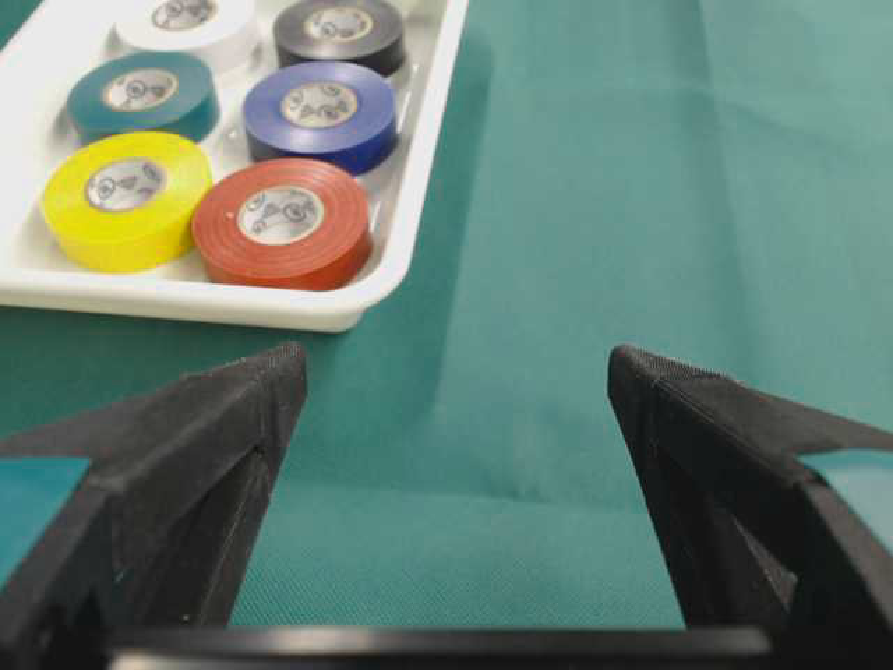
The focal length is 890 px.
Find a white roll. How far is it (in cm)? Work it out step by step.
Pixel: (215, 31)
Edge pixels: (119, 36), (258, 36)
Span in pixels = 258 − 119 = 139 px
True span ≈ 7.5 cm
Distance = focal length × true span / span in pixels = 890 × 7.5 / 139 = 48.0 cm
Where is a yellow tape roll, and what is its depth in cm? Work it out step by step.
Pixel: (119, 203)
Edge pixels: (51, 229), (210, 176)
Span in pixels = √((210 − 51)² + (229 − 176)²) = 168 px
True span ≈ 7.1 cm
Distance = focal length × true span / span in pixels = 890 × 7.1 / 168 = 37.6 cm
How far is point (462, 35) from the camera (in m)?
0.505
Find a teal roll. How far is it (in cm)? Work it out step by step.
Pixel: (141, 91)
Edge pixels: (68, 98), (216, 96)
Span in pixels = √((216 − 68)² + (98 − 96)²) = 148 px
True span ≈ 7.3 cm
Distance = focal length × true span / span in pixels = 890 × 7.3 / 148 = 43.9 cm
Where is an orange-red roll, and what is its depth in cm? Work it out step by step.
Pixel: (283, 224)
Edge pixels: (191, 225), (367, 225)
Span in pixels = 367 − 191 = 176 px
True span ≈ 7.5 cm
Distance = focal length × true span / span in pixels = 890 × 7.5 / 176 = 37.9 cm
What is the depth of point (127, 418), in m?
0.117
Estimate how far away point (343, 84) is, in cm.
44.1
